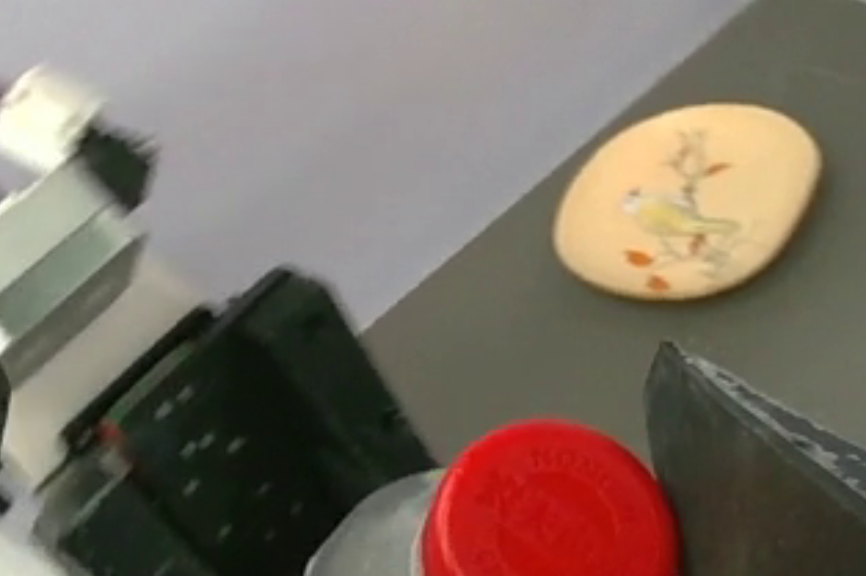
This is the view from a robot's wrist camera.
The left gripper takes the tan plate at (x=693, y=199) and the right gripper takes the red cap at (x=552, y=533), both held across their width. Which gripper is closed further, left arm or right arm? Right arm.
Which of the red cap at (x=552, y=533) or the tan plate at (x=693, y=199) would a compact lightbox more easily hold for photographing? The red cap.
